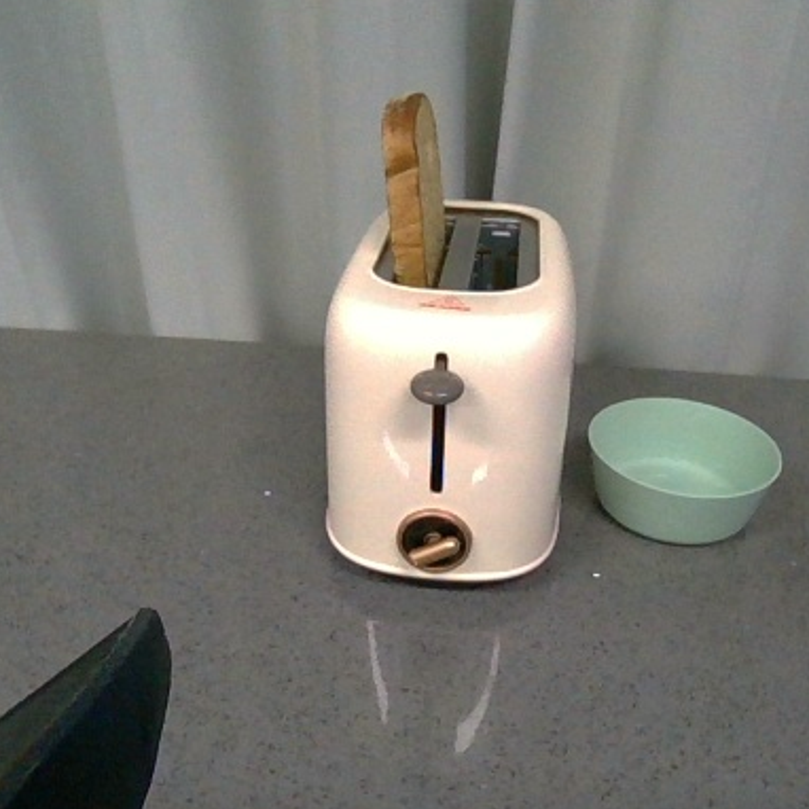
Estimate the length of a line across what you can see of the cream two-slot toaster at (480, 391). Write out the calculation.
Real span ≈ 12.0 cm
Edge pixels: (327, 391), (568, 391)
Span in pixels = 568 - 327 = 241 px
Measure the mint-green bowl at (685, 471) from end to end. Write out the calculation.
Real span ≈ 11.3 cm
Edge pixels: (596, 471), (780, 471)
Span in pixels = 780 - 596 = 184 px
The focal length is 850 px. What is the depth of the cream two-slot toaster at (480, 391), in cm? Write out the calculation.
Distance = focal length × real span / span in pixels = 850 × 12.0 / 241 = 42.3 cm
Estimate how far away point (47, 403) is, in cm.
66.4
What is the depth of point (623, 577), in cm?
49.5
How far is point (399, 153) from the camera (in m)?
0.43
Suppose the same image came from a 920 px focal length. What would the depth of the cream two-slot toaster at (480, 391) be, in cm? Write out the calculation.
Distance = focal length × real span / span in pixels = 920 × 12.0 / 241 = 45.8 cm
